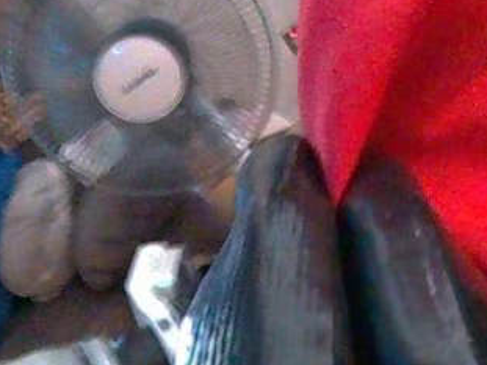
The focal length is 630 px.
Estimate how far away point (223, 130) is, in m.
0.905
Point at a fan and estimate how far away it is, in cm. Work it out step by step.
Location: (138, 68)
Opposite edges: (31, 121), (255, 2)
Span in pixels = sqrt((255 - 31)**2 + (121 - 2)**2) = 254 px
True span ~ 32.9 cm
Depth = focal length * true span / span in pixels = 630 * 32.9 / 254 = 81.6 cm
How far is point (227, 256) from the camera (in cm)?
6.6
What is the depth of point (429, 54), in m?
0.087
